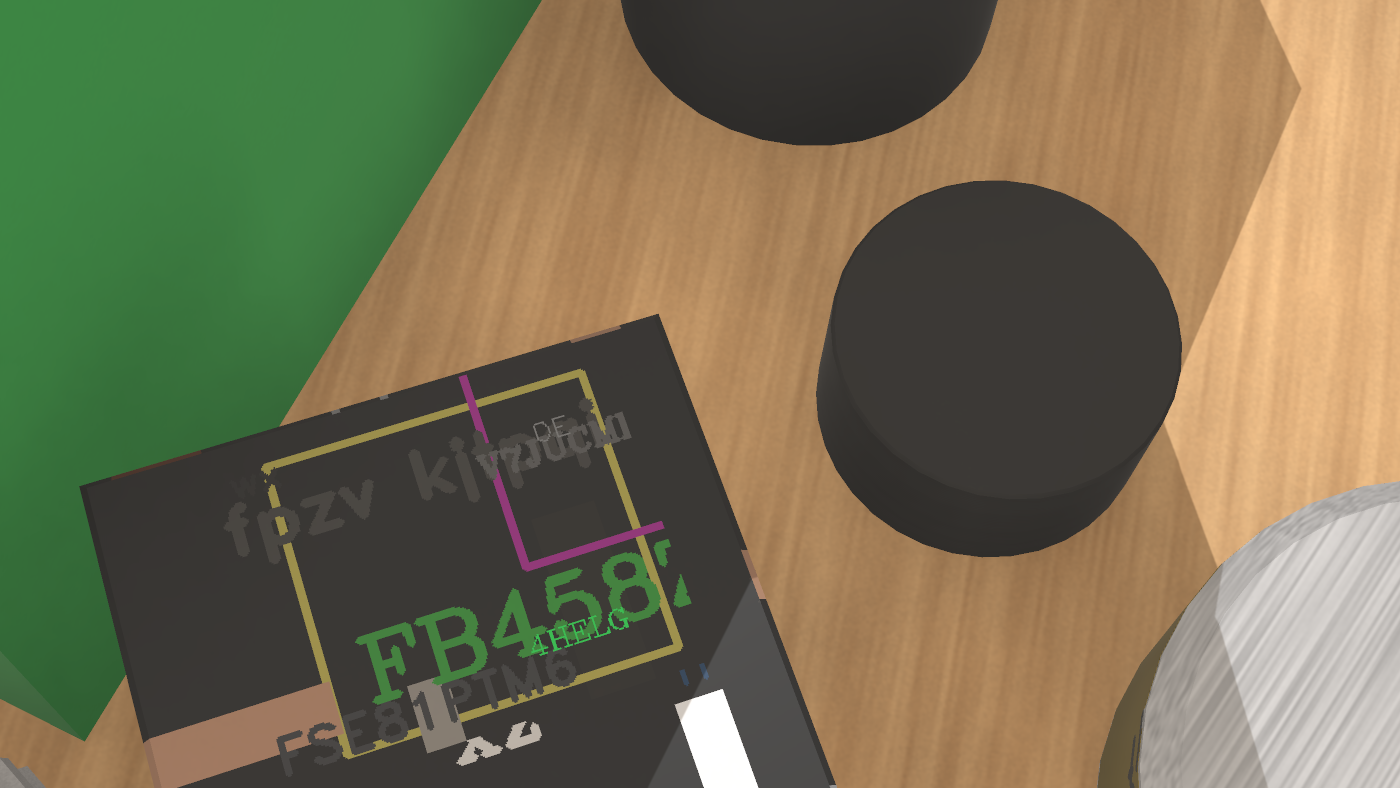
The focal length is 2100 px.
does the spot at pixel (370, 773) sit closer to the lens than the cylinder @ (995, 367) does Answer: yes
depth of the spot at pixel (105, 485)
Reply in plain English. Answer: In camera coordinates, the spot at pixel (105, 485) has a depth of 221mm.
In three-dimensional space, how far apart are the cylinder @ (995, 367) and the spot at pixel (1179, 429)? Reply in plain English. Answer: From the cylinder @ (995, 367) to the spot at pixel (1179, 429) it is 39mm.
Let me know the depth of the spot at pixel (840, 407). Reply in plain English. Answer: The spot at pixel (840, 407) lies at roughly 286mm from the camera.
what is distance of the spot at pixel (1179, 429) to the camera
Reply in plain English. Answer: The spot at pixel (1179, 429) is at a depth of 306mm.
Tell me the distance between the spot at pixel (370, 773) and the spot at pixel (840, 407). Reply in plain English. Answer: As the crow flies, the spot at pixel (370, 773) to the spot at pixel (840, 407) is 99mm.
